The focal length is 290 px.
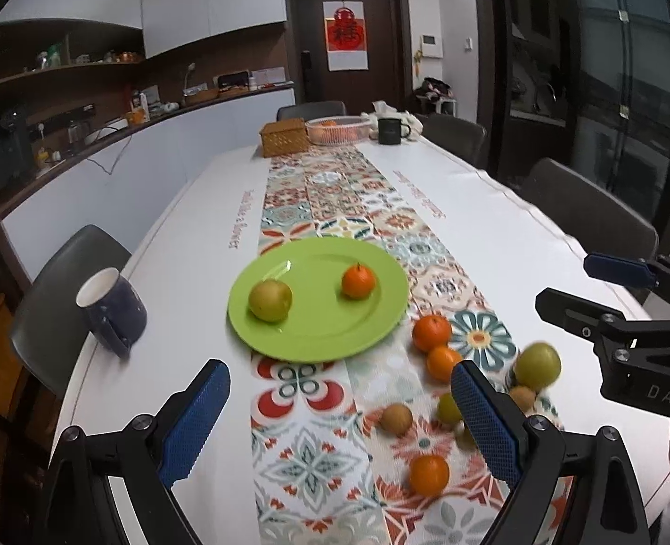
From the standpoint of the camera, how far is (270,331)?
0.309m

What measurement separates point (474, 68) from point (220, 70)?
1854 mm

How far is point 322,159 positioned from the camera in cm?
84.5

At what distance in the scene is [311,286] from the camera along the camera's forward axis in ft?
1.220

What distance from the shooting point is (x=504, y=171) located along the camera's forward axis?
185.9 centimetres

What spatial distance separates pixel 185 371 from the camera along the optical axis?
28.5 cm

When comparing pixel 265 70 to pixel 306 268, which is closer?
pixel 306 268

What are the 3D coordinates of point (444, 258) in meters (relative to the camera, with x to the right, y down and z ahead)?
(0.162, -0.022, 0.409)

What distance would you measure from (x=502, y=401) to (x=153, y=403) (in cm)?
32.4

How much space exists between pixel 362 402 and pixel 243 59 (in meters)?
2.357

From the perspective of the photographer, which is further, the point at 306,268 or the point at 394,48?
the point at 394,48

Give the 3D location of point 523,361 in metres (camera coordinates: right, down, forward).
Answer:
(0.177, 0.082, 0.221)

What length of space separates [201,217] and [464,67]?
6.951 feet

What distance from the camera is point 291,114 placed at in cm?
132.8

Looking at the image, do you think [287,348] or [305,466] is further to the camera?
[287,348]

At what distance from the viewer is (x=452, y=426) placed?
0.708ft

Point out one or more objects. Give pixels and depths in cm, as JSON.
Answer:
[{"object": "yellow-green pear", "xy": [270, 300], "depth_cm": 30.4}, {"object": "orange", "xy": [358, 282], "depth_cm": 33.0}, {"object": "green plate", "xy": [381, 311], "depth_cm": 31.6}, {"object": "large green apple", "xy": [537, 366], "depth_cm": 20.6}, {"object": "dark blue mug", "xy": [110, 309], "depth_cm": 27.6}, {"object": "brown kiwi", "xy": [396, 418], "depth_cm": 21.0}]

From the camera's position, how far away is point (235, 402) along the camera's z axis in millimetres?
253
